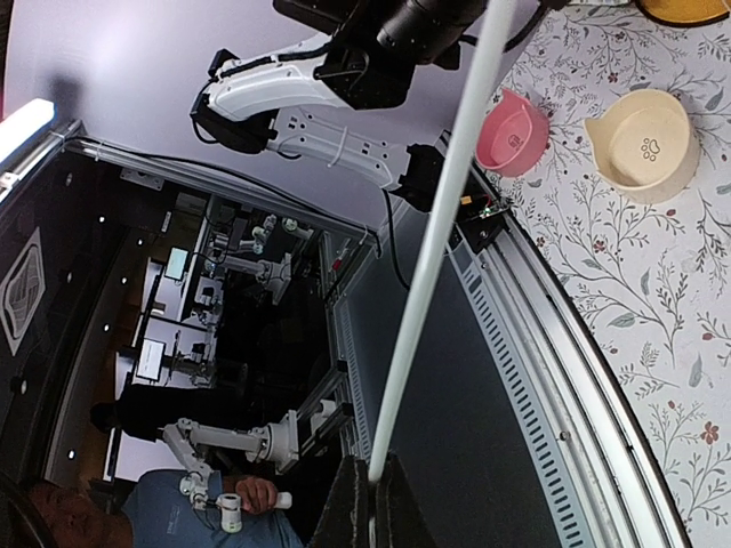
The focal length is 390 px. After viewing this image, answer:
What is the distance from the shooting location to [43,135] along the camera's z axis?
0.513 metres

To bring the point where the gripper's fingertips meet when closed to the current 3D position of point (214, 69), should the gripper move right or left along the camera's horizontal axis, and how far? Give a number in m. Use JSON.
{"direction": "left", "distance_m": 0.182}

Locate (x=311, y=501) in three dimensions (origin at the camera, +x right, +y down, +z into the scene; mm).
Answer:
(-139, 568, 842)

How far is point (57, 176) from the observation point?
2965 mm

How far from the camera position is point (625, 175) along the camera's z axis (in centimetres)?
36.2

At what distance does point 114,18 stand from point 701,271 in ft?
2.985

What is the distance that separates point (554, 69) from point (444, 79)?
239 mm

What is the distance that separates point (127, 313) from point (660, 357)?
4.993 metres

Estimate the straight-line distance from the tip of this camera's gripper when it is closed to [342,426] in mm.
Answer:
774

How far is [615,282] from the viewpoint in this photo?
0.361 m

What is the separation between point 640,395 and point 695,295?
0.358ft

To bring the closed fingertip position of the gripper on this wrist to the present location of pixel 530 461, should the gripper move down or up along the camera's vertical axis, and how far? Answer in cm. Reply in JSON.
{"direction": "down", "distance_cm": 16.6}

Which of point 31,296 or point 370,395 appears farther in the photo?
point 31,296

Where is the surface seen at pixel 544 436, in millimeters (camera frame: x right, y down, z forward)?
(199, 186, 383)

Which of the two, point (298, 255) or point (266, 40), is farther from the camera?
point (298, 255)

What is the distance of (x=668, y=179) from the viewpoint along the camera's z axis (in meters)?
0.294

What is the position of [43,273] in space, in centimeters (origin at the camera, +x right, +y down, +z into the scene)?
(-335.1, 1.6, 307.1)

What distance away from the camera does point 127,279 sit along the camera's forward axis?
13.685 feet

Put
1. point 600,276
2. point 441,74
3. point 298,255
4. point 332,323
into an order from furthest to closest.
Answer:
point 298,255 → point 332,323 → point 441,74 → point 600,276

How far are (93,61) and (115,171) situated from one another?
1.029ft

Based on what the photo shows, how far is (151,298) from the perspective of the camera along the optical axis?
333.6cm

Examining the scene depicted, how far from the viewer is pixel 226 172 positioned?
74.3 centimetres

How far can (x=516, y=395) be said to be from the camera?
1.442ft

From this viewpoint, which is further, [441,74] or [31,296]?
[31,296]

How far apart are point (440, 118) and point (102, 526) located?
1237mm

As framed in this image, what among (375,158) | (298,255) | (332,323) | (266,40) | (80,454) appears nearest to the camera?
(375,158)

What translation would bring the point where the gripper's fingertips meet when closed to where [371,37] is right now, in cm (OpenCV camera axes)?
(0.2, -21.9, 15.0)
